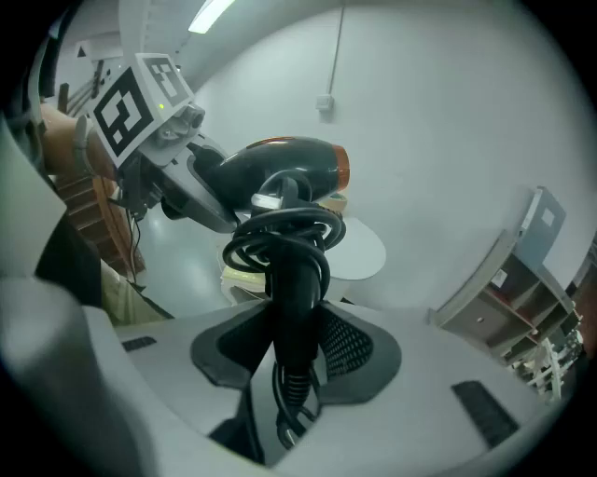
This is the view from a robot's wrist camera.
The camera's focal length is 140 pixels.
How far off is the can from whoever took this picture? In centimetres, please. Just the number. not found
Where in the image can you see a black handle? x=295, y=279
